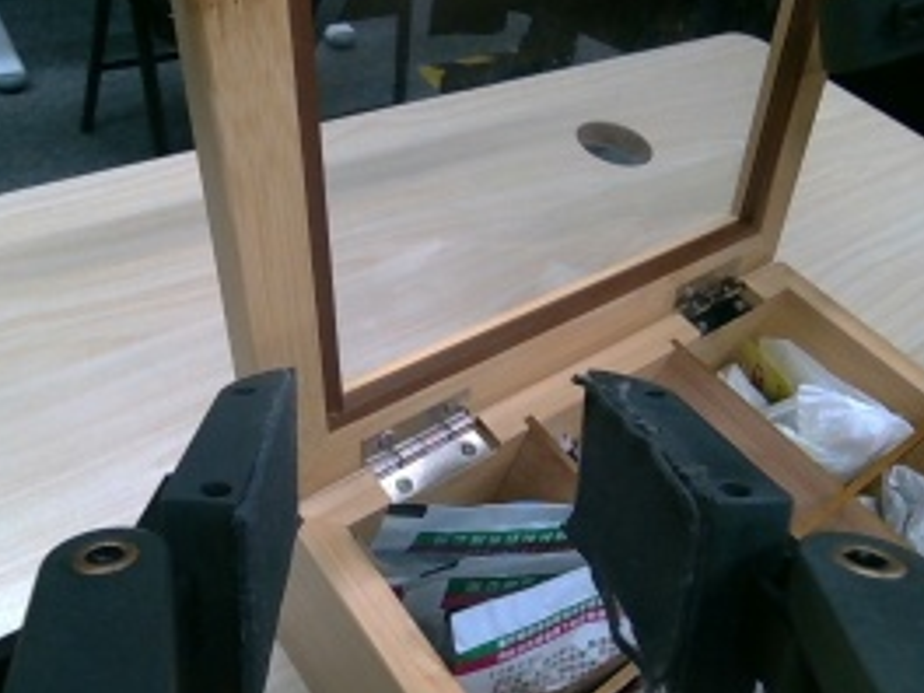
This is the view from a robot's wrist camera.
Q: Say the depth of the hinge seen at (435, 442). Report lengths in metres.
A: Around 0.216 m
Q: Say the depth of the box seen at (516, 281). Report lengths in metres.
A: Around 0.230 m
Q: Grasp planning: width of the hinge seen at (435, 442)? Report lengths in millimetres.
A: Around 18 mm
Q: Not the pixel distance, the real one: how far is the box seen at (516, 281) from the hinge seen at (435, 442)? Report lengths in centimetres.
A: Around 5.6 cm
